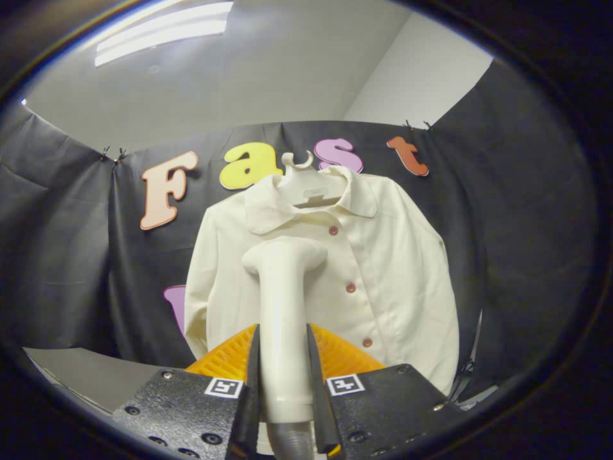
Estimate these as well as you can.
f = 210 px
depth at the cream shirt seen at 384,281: 305 millimeters
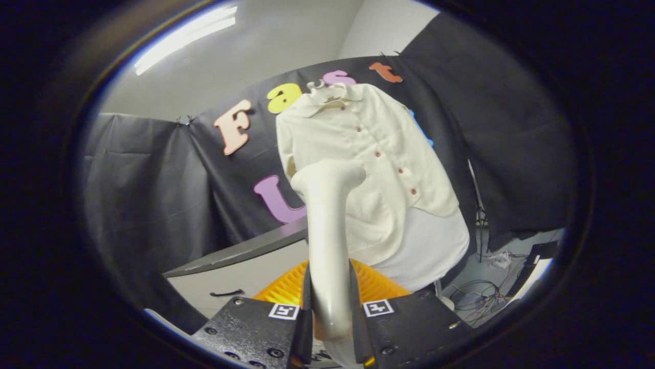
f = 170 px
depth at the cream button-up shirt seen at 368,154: 454 millimeters
